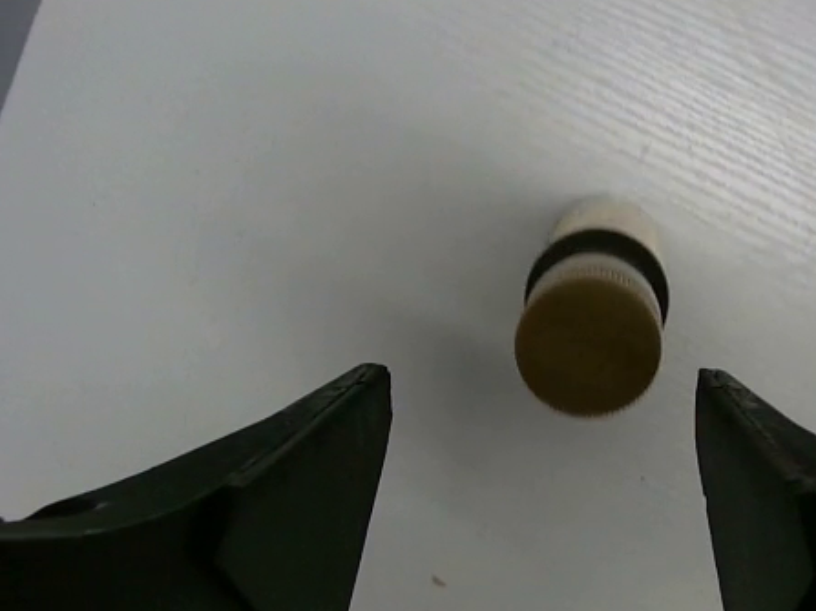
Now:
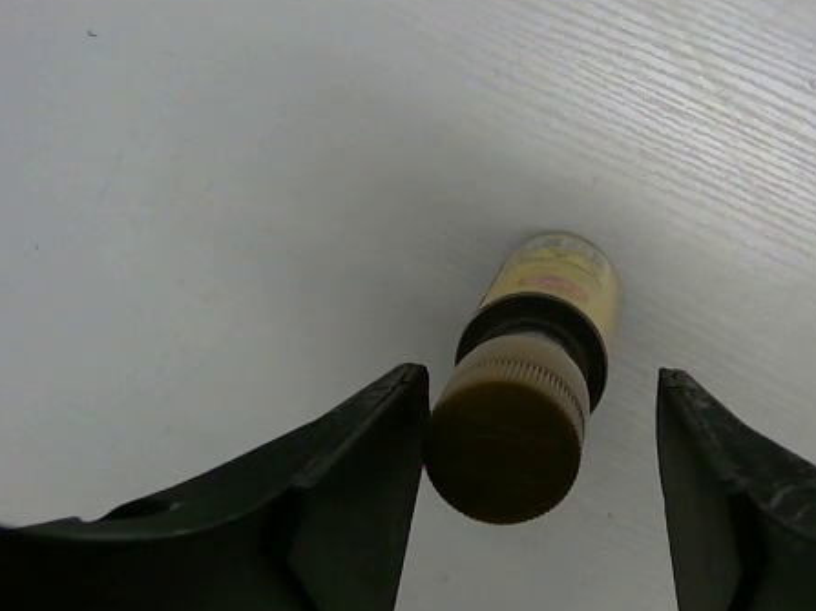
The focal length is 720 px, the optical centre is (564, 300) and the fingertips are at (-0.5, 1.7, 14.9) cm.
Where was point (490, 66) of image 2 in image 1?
[549, 36]
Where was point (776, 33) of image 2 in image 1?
out of view
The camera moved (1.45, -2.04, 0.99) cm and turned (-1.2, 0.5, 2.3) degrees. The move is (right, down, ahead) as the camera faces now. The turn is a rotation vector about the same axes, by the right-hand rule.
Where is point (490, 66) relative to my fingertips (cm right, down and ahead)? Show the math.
Match in image 1: (549, 36)
Lens distortion: small
Without the rotation = (549, 36) rotated by (1.2, -0.5, -2.3) degrees = (532, 20)
Disparity in y = 20 - 66 = -46 px
Pixels from centre = 20 - 300 = -280 px
Depth = (focal length · move down - pixels from centre · move ahead) / disparity = (720 · (-2.04) - (-280) · 0.99) / (-46) = (-1468.8 - (-277.2)) / (-46) = -1191.6 / (-46) = 25.9 cm
Right of the camera = (x - centre x) · depth / focal length = (490 - 564) · 25.9 / 720 = -2.7 cm
Down from the camera = (y - centre y) · depth / focal length = (66 - 300) · 25.9 / 720 = -8.4 cm
Offset = (right, down, depth) - fingertips = (-2.7, -8.4, 25.9) - (-0.5, 1.7, 14.9) = (-2.2, -10.1, 11.0) cm
If I closed now, would that point be between the fingertips? no
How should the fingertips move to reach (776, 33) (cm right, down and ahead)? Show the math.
Match in image 1: out of view, so can't triangulate
Estimated depth ≈ 25.1 cm
Right of the camera = (x - centre x) · depth / focal length = (776 - 564) · 25.1 / 720 = 7.4 cm
Down from the camera = (y - centre y) · depth / focal length = (33 - 300) · 25.1 / 720 = -9.3 cm
Offset = (right, down, depth) - fingertips = (7.4, -9.3, 25.1) - (-0.5, 1.7, 14.9) = (7.9, -11.0, 10.2) cm
If I closed now, would that point be between the fingertips? no
